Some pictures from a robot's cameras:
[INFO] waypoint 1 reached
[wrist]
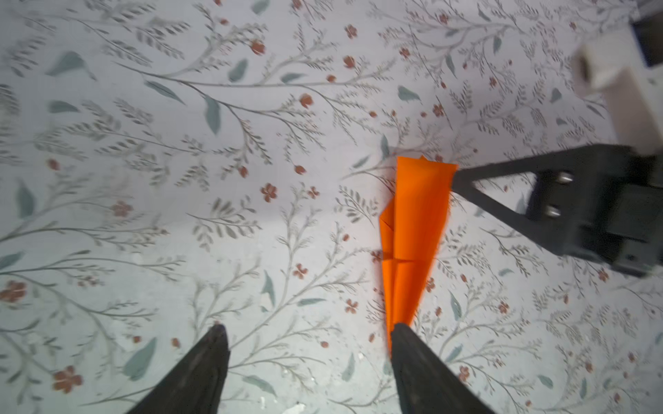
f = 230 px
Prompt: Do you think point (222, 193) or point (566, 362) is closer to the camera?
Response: point (222, 193)

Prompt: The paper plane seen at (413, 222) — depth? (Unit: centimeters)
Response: 24.5

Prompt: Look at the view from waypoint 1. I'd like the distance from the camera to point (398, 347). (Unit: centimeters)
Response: 8.7

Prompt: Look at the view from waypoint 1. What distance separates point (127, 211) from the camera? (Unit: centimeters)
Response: 20.2

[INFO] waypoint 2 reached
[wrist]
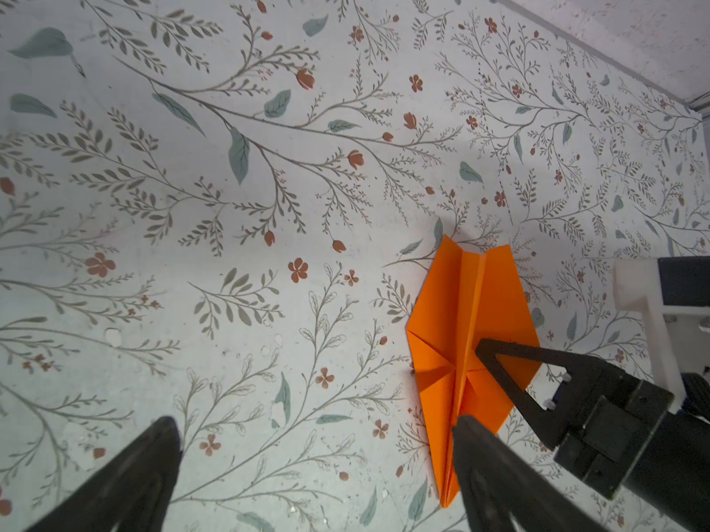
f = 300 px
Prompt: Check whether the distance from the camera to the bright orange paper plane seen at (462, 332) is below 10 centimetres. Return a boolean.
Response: false

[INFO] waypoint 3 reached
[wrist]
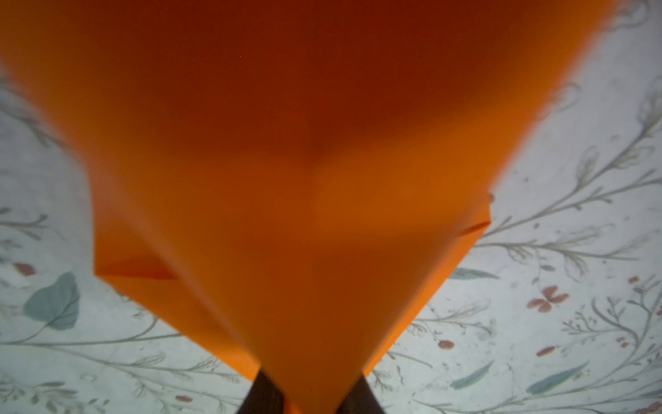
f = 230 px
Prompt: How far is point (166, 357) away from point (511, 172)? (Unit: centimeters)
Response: 14.4

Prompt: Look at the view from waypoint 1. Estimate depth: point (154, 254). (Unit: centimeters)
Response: 20.2

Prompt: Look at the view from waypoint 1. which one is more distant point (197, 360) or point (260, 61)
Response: point (260, 61)

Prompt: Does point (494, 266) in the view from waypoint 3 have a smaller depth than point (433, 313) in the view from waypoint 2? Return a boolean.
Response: true

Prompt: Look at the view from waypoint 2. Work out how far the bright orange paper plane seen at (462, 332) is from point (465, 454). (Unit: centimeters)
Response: 18.6

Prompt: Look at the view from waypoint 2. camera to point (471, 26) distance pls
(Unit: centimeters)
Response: 34.7

